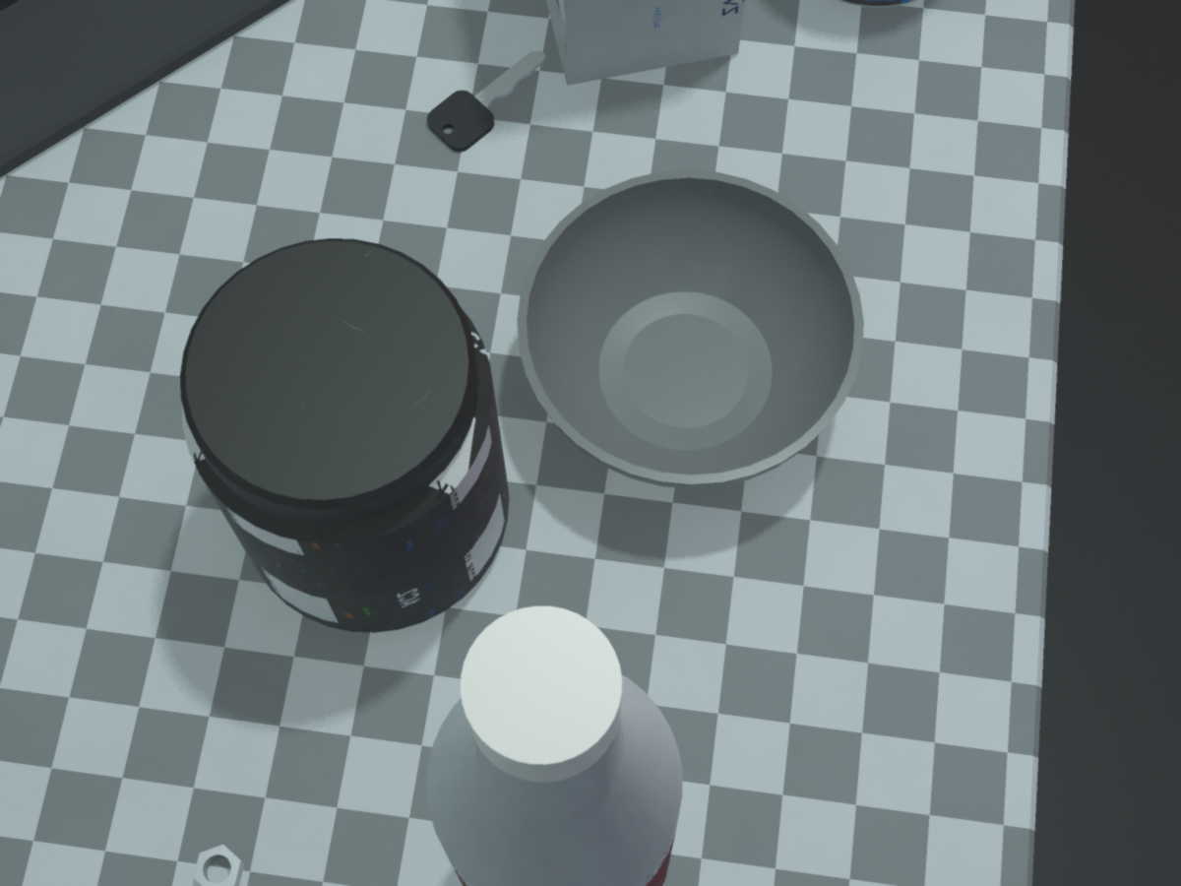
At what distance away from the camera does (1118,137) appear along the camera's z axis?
1.659 m

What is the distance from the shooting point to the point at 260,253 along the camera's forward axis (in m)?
0.628

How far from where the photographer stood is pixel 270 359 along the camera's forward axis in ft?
1.595

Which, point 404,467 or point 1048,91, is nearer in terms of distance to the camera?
point 404,467

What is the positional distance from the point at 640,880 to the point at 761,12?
14.24 inches

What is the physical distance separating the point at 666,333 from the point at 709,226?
38mm

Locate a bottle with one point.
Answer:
(553, 762)

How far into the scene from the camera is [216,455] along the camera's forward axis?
1.562ft

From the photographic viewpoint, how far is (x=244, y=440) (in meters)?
0.478

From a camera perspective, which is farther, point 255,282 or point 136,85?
point 136,85

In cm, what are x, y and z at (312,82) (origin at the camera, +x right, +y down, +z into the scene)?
(-10.1, -13.1, 65.3)

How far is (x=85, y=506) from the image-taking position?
1.948 feet

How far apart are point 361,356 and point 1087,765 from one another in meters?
1.102

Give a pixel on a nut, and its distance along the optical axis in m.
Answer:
(214, 855), 0.546 m

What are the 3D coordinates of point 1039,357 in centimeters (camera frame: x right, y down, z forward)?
(15.2, -2.9, 61.0)

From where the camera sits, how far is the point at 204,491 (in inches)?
23.43

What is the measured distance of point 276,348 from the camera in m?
0.487

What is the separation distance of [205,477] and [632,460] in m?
0.147

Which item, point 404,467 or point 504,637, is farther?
point 404,467
